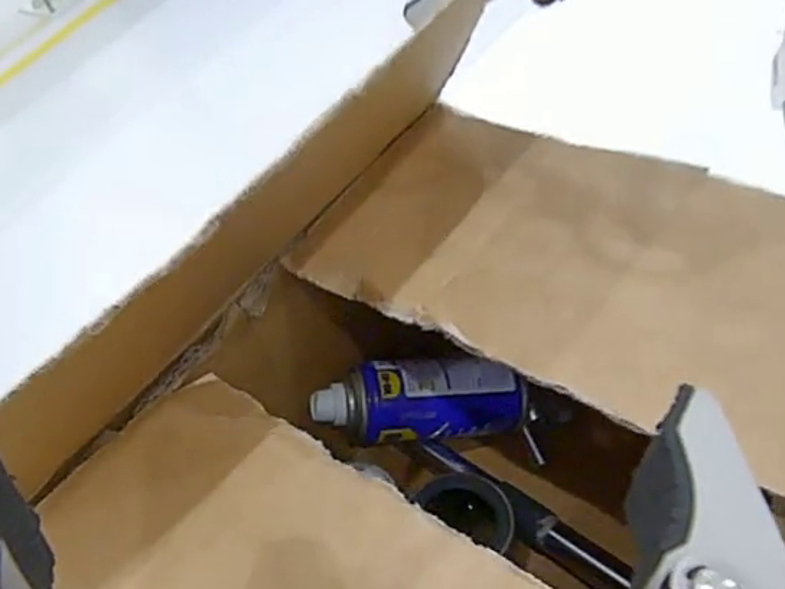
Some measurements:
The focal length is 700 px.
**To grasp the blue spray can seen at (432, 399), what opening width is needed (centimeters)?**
4.5 cm

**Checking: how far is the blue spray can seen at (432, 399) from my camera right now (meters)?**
0.360 m

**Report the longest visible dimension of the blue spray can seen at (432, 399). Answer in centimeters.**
11.6 cm

